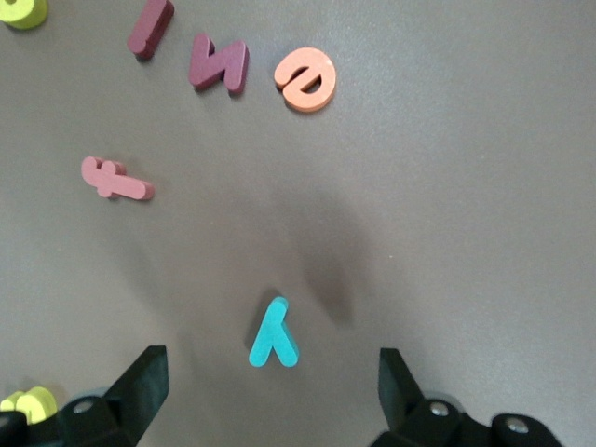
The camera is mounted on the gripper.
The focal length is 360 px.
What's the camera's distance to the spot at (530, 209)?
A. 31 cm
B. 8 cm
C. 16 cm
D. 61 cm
C

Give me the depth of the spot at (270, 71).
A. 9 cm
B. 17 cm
B

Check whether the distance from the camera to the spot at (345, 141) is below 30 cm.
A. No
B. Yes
B

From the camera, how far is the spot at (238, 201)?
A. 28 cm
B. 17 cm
B

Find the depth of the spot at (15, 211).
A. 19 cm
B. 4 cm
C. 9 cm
A

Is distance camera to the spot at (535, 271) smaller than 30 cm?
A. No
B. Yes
B

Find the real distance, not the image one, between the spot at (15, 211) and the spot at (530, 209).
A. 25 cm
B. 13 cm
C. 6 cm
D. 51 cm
A

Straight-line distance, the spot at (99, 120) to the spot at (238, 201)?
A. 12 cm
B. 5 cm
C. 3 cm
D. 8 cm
D

